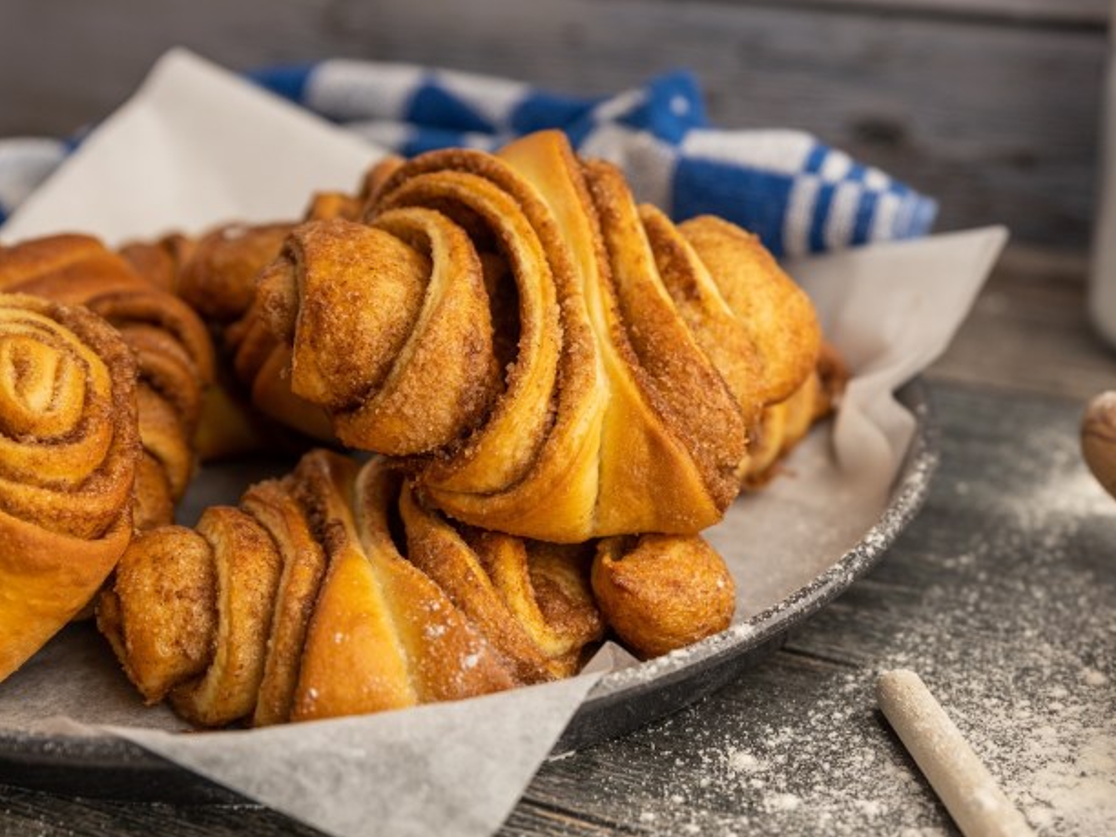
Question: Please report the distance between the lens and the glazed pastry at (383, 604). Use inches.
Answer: 19.4in

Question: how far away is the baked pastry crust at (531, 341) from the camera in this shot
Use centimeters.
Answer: 50.0cm

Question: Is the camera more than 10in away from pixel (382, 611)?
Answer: yes

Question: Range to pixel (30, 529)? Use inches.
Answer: 19.1in

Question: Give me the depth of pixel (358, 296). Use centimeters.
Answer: 49.9cm

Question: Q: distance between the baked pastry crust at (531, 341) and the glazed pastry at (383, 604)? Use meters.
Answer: 0.059m

